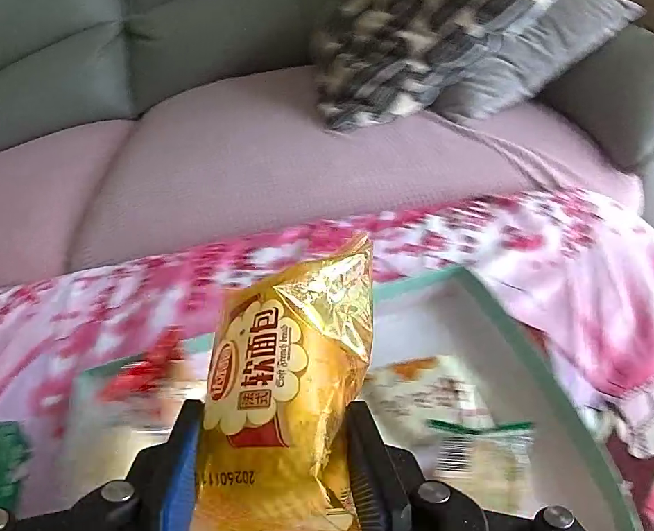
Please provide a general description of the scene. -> A black gripper is in the foreground, above a white tray with a green rim that contains several packaged items. The tray rests on a pink and white patterned cloth. Behind it stands a sofa with a grey-green back, pinkish seats and cushions at one end.
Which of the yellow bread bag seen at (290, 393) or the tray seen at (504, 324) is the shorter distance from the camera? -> The yellow bread bag
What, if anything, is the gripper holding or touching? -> A shiny yellow food package with Chinese lettering.
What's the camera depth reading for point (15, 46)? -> 0.729 metres
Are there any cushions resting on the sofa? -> Yes, there are.
